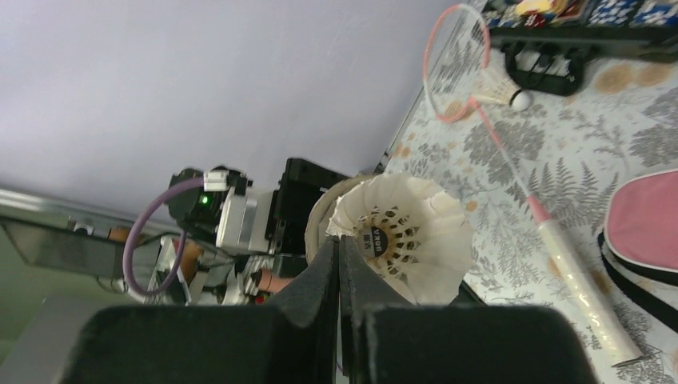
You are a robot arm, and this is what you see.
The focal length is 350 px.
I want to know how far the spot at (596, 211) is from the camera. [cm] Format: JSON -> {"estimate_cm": 40.6}
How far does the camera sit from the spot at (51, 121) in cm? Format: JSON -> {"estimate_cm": 67.8}
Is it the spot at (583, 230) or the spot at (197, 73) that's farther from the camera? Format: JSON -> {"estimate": "spot at (197, 73)"}
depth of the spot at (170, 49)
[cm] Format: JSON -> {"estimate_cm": 68.3}
